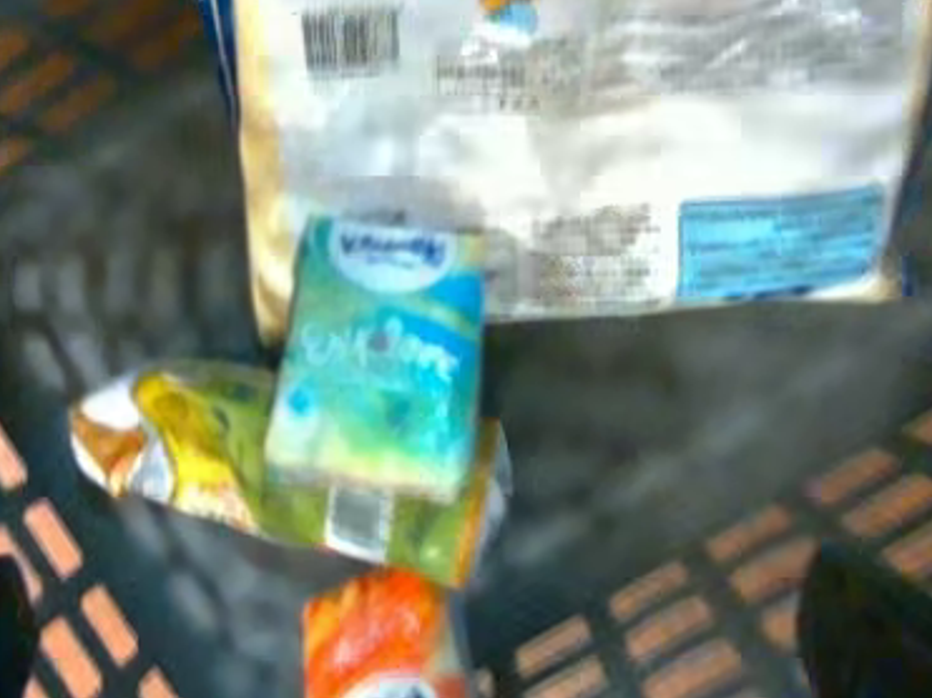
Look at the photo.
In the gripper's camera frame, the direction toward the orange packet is down.
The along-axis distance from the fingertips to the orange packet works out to ninety-three millimetres.
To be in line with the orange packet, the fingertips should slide nine millimetres to the left.
